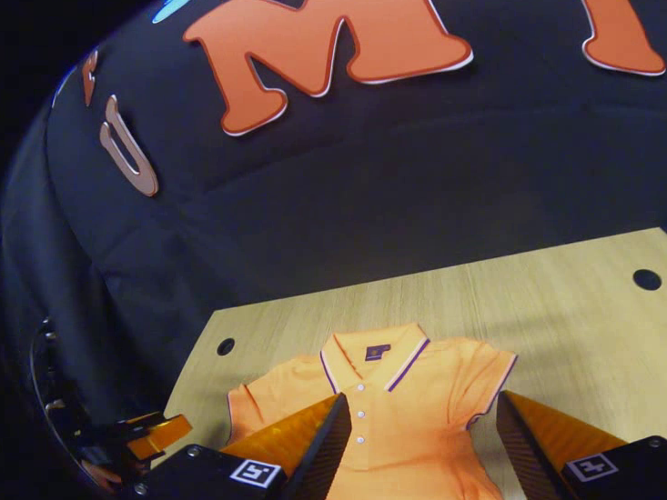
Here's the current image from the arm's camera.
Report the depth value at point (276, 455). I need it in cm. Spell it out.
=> Eight centimetres
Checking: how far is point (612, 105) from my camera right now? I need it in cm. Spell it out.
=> Twenty-two centimetres
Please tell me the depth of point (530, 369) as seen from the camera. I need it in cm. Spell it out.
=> Twenty-seven centimetres
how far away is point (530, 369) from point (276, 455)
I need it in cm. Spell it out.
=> Thirty-four centimetres
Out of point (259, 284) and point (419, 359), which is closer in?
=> Point (419, 359)
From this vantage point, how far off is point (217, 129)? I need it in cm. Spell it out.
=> Forty centimetres
